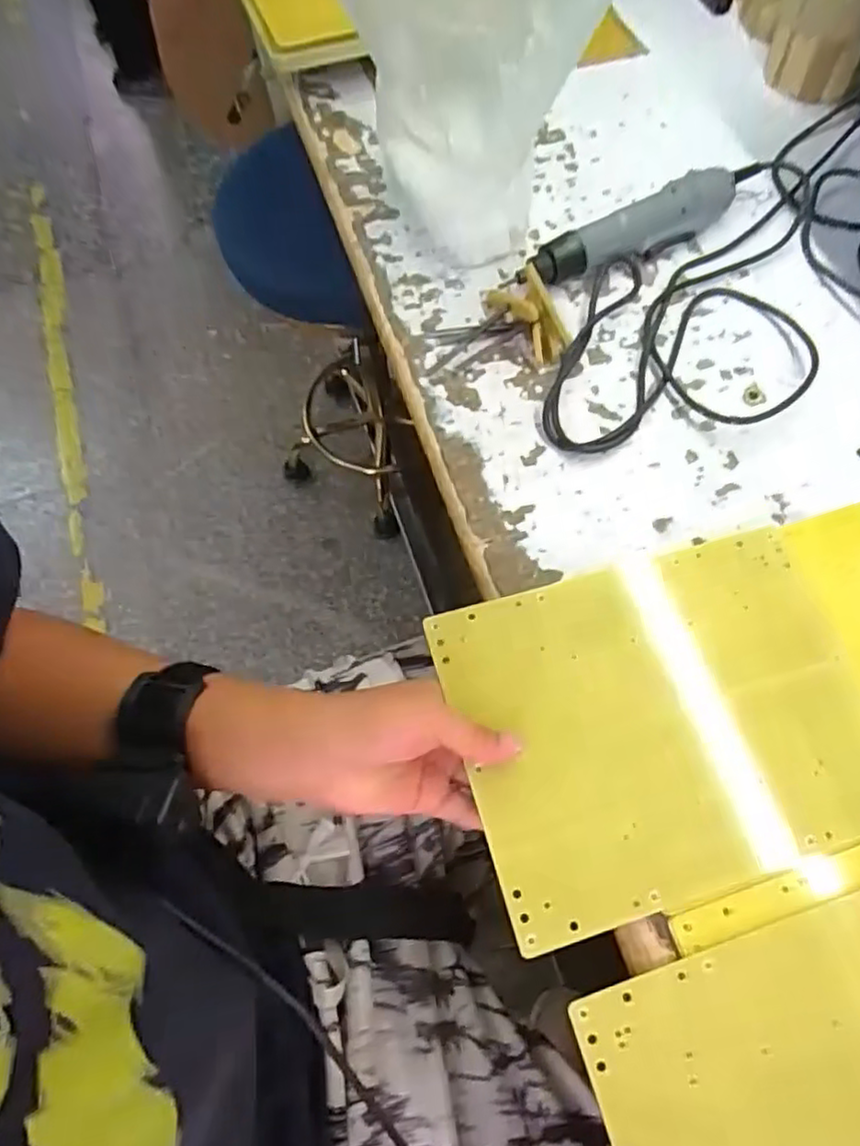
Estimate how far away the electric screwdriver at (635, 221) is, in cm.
55.8
